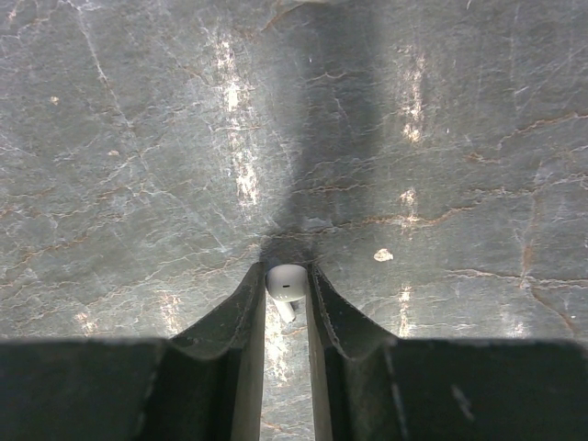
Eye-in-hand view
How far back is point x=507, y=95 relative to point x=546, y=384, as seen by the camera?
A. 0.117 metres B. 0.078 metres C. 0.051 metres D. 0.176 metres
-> B.
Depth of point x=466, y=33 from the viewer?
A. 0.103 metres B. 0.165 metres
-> A.
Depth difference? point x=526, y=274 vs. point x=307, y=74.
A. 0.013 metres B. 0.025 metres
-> B.
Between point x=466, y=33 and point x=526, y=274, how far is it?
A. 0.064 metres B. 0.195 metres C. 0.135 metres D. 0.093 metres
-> D.
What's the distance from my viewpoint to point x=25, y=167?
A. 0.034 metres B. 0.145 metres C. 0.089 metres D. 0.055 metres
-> B.
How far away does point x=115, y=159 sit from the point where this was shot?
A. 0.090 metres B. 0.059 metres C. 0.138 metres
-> C.
